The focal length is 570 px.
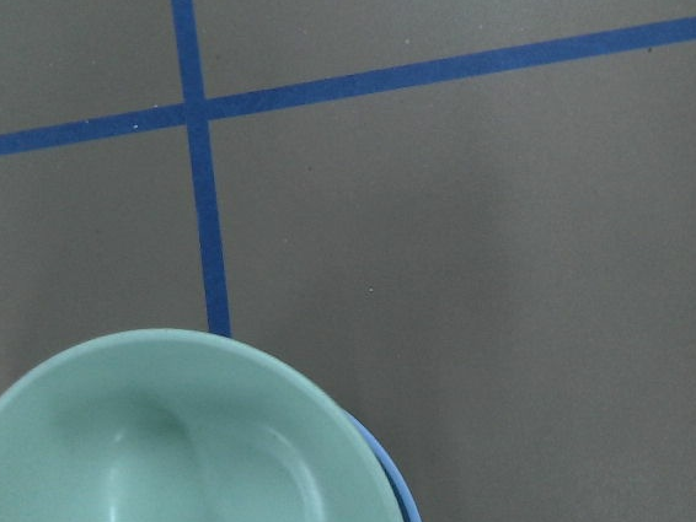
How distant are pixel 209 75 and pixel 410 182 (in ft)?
0.337

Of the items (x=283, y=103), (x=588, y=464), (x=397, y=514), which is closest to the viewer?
(x=397, y=514)

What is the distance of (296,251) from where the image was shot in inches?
9.78

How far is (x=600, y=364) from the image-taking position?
0.764 ft

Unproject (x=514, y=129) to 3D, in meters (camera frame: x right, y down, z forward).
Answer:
(0.071, -0.056, 0.243)

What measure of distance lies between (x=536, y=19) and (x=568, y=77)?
0.097 feet

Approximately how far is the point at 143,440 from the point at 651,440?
19.8 centimetres

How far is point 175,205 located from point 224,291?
45 millimetres

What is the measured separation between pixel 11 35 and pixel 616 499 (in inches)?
13.33

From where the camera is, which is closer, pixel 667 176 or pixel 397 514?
pixel 397 514

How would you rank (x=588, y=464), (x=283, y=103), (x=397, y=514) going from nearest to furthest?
(x=397, y=514)
(x=588, y=464)
(x=283, y=103)

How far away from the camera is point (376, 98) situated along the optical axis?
0.250 m

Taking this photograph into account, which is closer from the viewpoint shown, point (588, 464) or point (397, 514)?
point (397, 514)

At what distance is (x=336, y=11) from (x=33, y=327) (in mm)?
197

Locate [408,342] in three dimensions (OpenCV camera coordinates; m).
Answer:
(0.026, 0.035, 0.241)

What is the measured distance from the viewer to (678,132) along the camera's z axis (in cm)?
23.6

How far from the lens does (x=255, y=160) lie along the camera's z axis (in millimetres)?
253

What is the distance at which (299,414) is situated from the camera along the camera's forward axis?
0.618 feet

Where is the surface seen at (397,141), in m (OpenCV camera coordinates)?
(0.022, -0.052, 0.247)

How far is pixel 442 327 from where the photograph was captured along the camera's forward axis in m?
0.240

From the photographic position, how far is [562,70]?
242 mm

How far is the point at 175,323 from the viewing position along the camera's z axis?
25.1cm

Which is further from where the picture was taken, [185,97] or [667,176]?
[185,97]
